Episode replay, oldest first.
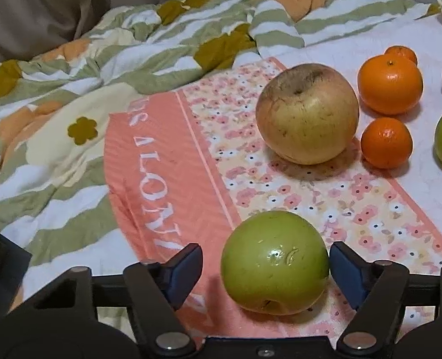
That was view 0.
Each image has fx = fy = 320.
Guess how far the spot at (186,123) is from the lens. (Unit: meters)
0.285 metres.

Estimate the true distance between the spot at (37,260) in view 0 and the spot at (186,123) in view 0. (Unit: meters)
0.388 metres.

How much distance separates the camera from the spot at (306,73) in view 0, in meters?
0.200 metres.

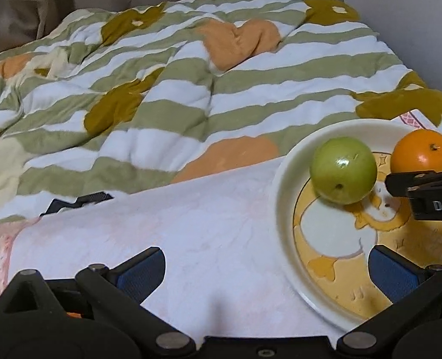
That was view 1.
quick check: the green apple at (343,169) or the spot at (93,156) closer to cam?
The green apple at (343,169).

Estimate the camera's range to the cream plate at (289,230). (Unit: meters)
0.231 metres.

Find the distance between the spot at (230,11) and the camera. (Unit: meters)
0.909 metres.

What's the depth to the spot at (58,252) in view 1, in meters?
0.262 metres.

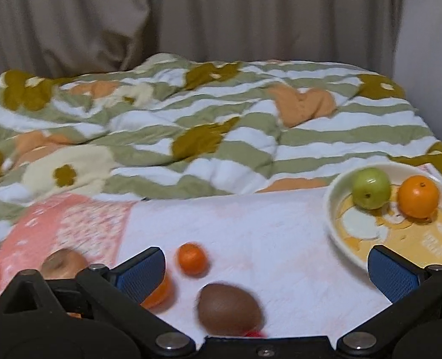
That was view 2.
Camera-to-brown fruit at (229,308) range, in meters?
0.273 metres.

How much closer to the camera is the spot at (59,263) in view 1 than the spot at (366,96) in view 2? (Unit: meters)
0.731 metres.

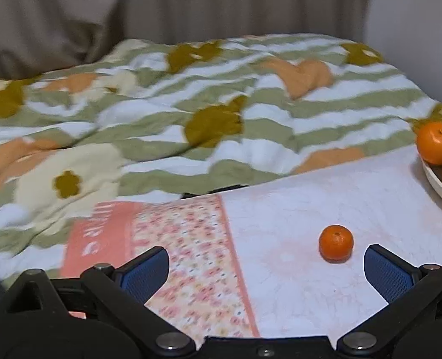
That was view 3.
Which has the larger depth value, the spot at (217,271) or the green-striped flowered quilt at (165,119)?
The green-striped flowered quilt at (165,119).

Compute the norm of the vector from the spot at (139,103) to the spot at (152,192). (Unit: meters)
0.323 metres.

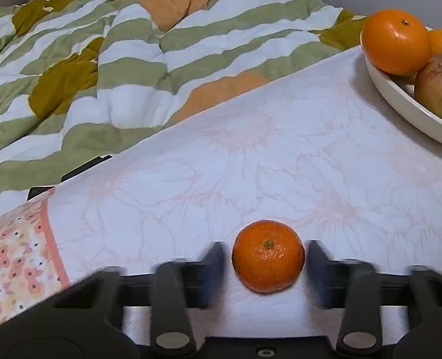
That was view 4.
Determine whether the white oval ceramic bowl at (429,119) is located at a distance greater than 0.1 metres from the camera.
Yes.

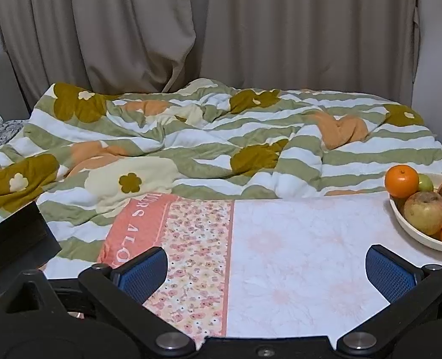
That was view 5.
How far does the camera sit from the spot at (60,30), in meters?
1.306 metres.

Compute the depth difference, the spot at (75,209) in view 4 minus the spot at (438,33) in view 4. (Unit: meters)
-0.063 metres.

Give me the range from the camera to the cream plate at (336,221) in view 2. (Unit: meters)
0.364 metres.

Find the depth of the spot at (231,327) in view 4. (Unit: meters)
0.147 metres.

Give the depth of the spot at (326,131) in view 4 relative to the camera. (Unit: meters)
0.224 metres.

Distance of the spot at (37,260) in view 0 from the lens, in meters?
0.468 metres.

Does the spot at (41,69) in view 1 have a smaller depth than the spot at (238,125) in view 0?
No.

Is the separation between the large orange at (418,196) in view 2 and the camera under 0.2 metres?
No.

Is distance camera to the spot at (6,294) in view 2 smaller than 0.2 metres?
Yes.

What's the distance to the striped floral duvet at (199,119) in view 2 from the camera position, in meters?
0.946 metres.

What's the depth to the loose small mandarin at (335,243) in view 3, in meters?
0.291 metres.

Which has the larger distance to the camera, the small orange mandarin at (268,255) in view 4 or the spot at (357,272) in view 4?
The small orange mandarin at (268,255) in view 4.

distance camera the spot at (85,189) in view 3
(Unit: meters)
0.672 metres.

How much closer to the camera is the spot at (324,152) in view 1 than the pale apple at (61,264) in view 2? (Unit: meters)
0.065 metres.

